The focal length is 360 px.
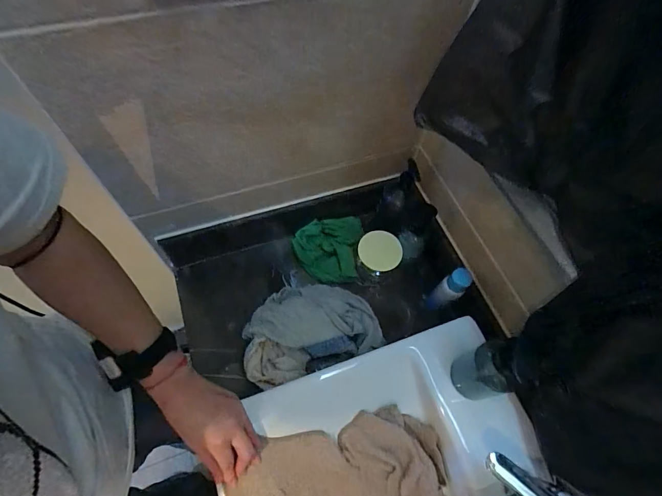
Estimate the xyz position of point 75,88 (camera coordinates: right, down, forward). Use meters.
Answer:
(-0.273, -0.171, 0.389)

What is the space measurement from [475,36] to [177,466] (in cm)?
136.7

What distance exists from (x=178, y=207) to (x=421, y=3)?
1.528 feet

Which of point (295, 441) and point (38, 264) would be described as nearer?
point (38, 264)

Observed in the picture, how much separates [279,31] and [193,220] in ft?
1.18

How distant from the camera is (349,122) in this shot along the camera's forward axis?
60.0 centimetres

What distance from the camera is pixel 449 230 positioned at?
669 mm

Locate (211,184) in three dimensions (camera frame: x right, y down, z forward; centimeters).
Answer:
(-19.5, -10.4, 59.3)

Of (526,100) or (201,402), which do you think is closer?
(526,100)

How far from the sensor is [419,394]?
570 millimetres

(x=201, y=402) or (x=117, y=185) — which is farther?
(x=117, y=185)

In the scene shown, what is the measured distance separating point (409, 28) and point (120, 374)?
0.57m

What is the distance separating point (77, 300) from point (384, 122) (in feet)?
1.71

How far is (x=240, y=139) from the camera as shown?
1.729 ft

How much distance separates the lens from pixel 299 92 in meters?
0.51

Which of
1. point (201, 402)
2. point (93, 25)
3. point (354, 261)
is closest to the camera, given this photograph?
point (93, 25)

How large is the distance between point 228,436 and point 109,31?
44.7cm

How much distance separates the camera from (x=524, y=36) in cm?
32.3

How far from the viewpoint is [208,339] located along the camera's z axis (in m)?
0.69

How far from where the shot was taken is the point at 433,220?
66.9 centimetres

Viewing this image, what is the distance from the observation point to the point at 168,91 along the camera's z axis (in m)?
0.43

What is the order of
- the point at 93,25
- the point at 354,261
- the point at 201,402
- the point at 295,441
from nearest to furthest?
1. the point at 93,25
2. the point at 201,402
3. the point at 295,441
4. the point at 354,261

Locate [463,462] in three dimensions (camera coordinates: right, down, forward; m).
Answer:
(0.187, 0.304, 0.516)
